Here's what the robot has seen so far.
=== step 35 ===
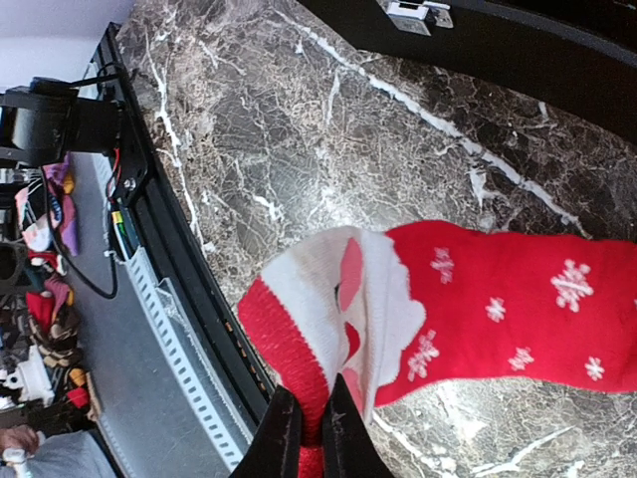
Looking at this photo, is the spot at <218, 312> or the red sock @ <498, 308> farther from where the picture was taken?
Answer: spot at <218, 312>
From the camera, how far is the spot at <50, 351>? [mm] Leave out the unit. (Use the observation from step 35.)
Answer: 452
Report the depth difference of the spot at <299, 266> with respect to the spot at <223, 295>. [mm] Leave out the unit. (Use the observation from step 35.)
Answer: -196
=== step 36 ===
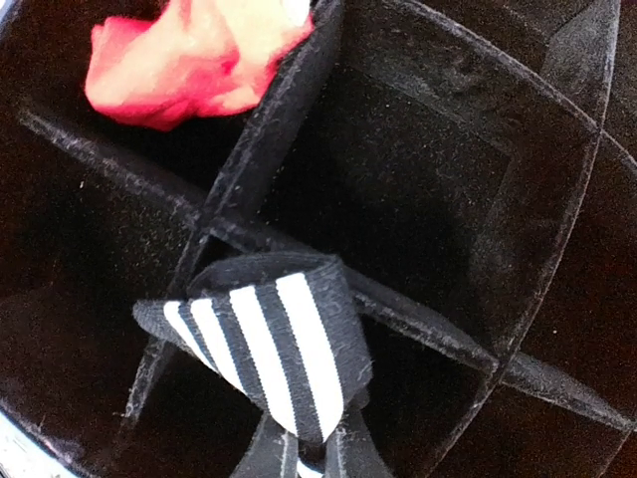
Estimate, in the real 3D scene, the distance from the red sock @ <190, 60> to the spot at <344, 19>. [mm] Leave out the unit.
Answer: 49
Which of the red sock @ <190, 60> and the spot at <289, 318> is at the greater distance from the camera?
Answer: red sock @ <190, 60>
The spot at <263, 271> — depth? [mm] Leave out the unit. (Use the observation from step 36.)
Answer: 62
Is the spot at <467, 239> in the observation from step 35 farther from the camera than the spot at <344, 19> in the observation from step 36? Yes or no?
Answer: yes
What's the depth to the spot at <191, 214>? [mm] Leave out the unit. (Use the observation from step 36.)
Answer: 76
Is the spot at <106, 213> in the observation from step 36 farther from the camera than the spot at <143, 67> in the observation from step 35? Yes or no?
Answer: no
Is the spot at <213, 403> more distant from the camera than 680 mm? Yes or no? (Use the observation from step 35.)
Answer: no
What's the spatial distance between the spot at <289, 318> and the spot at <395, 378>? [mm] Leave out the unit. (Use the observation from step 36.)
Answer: 89
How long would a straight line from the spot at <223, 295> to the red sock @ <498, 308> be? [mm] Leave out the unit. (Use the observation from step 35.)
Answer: 208
